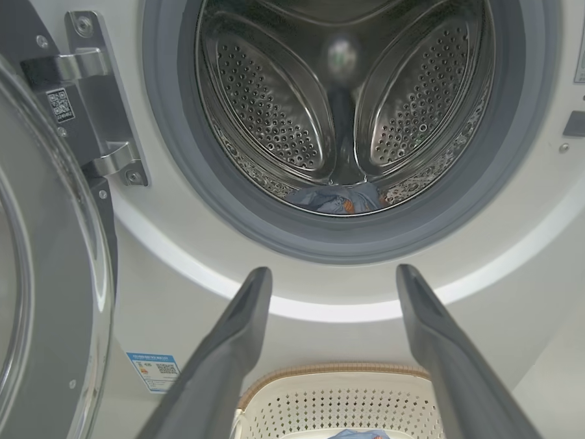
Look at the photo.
Could you tell me how far apart the hinge at pixel [100, 115] and pixel [330, 420] really are? [cm] Just the number.
45.9
Could you tell me how far apart pixel [69, 167] and pixel [237, 208] really are? [cm] Just the number.
13.4
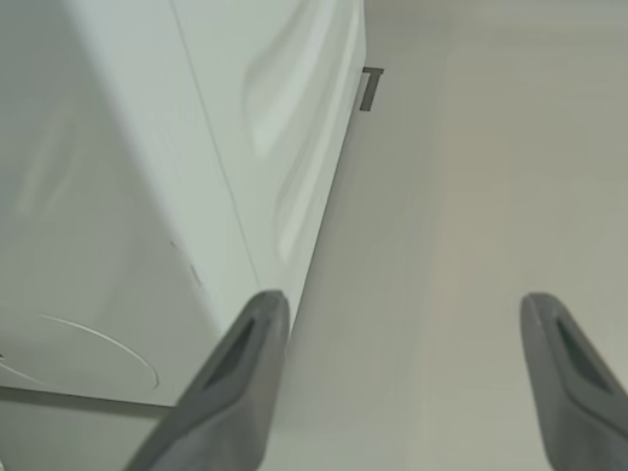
Could you tell me how far apart the washing machine at pixel [116, 64] and pixel [472, 0] really are? [cm] Just the number.
76.0
Could you tell me how far apart pixel [373, 40] and pixel [323, 133] really are? [cm] Just the number.
31.5
